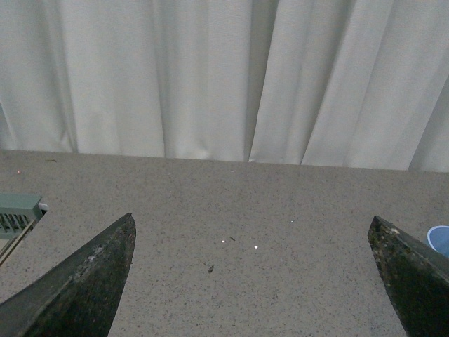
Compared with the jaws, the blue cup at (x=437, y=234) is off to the right.
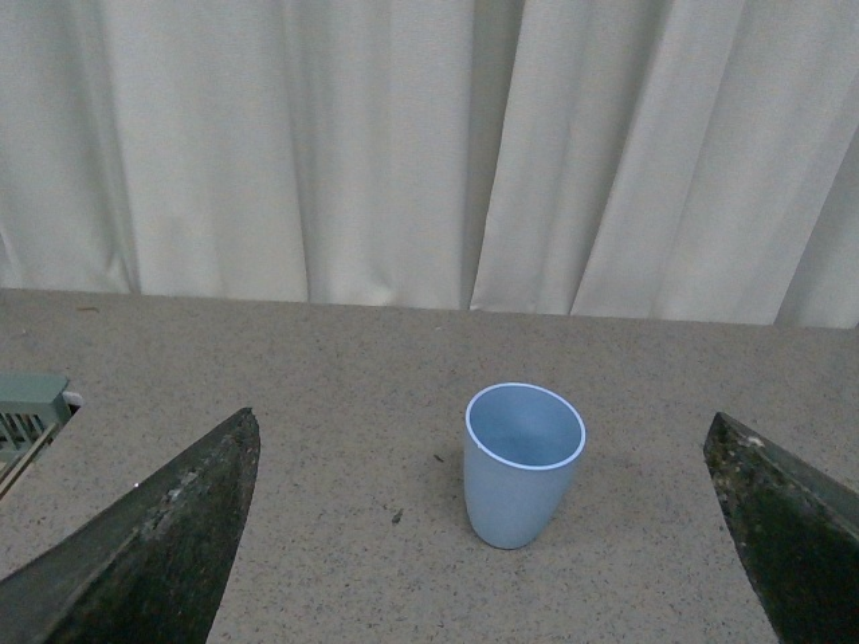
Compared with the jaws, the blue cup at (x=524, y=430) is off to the right.
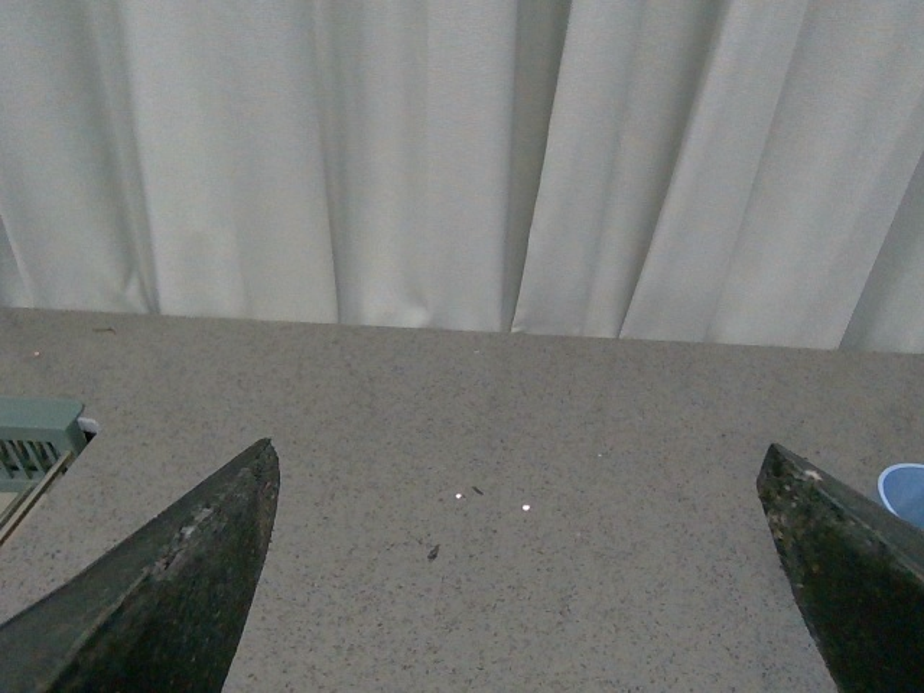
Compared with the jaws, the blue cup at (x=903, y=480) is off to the right.
